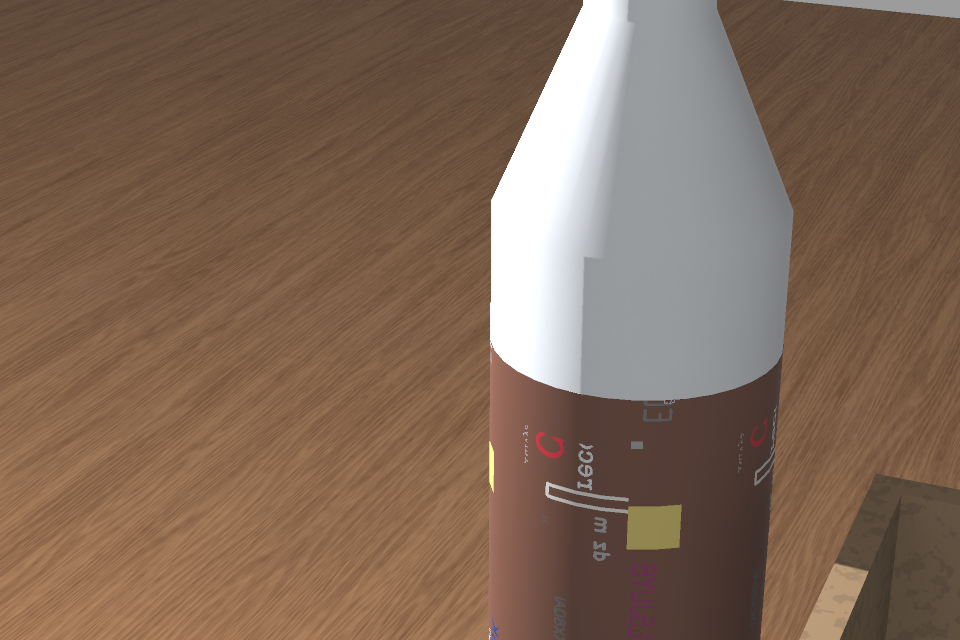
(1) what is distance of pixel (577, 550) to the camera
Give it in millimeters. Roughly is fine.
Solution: 449
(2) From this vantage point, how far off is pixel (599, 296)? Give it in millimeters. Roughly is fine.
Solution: 420
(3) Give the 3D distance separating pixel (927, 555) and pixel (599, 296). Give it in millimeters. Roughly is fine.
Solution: 112
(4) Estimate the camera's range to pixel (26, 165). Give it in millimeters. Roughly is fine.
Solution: 3607
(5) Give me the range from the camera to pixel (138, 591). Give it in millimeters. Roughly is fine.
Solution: 2153
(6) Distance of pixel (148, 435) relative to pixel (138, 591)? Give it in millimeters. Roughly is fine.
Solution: 412
